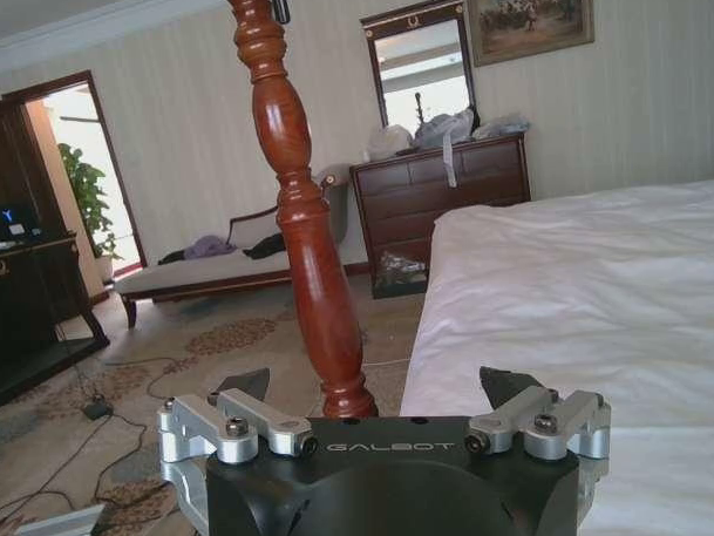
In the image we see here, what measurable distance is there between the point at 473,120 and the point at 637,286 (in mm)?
2697

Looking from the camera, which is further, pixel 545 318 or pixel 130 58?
pixel 130 58

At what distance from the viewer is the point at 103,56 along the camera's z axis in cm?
383.5

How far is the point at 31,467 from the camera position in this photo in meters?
1.75

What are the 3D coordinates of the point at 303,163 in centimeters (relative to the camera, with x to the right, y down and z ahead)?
(-8.1, -15.8, 69.9)

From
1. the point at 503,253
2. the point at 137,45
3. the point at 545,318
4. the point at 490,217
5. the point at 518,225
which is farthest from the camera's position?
the point at 137,45

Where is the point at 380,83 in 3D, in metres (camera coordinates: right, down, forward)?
(0.174, -1.373, 3.452)

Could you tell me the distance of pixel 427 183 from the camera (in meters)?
3.16

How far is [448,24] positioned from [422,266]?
174.5 cm

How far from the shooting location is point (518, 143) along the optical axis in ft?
9.86

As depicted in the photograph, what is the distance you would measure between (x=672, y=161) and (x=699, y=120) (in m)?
0.30

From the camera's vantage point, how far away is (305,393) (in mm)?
1953

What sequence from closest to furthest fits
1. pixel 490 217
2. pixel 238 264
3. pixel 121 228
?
pixel 490 217
pixel 238 264
pixel 121 228

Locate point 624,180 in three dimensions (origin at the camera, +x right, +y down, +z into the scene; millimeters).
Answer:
(1957, -644, 3389)

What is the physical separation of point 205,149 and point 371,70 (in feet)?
4.96

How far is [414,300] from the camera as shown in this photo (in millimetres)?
2914

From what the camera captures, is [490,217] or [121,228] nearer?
[490,217]

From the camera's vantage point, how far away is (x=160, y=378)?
7.848ft

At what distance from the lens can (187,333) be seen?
3080 mm

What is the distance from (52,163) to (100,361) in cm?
264.2

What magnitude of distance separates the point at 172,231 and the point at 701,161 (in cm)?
418.3

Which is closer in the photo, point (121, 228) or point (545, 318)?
point (545, 318)

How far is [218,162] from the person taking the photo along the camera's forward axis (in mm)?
3882
